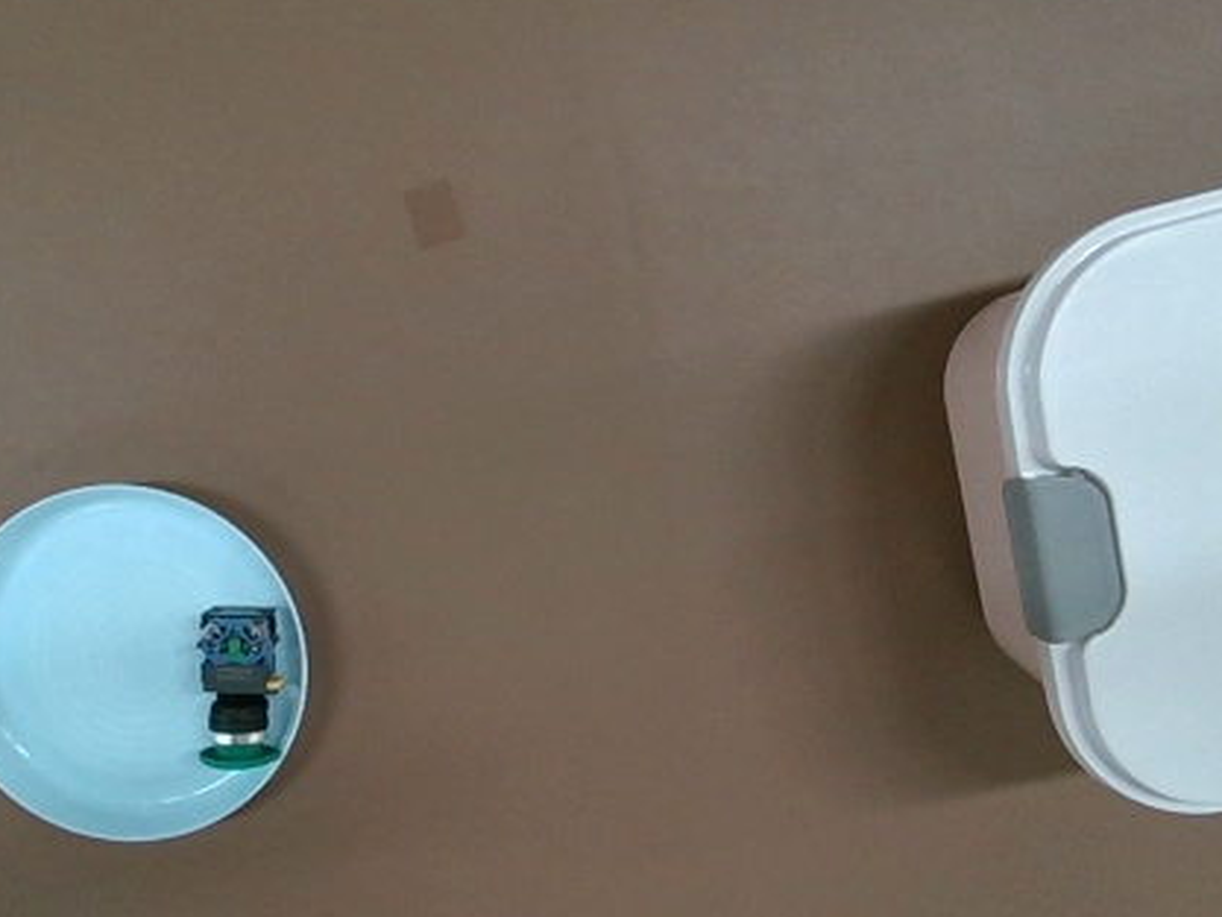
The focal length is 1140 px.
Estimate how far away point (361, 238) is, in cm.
56.2
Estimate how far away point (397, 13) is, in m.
0.548
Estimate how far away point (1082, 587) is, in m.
0.430
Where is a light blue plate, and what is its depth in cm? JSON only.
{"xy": [77, 701], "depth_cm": 59.2}
